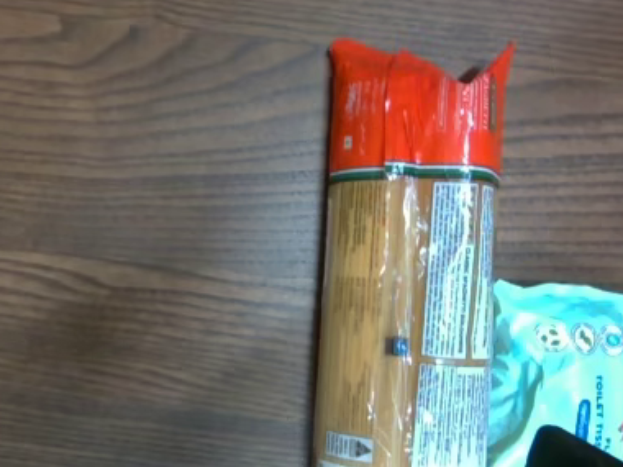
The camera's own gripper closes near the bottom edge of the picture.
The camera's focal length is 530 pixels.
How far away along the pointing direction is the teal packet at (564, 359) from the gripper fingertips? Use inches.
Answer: 5.1 inches
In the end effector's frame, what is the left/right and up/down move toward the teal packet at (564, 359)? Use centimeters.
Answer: 15.0 centimeters right / 7.2 centimeters down
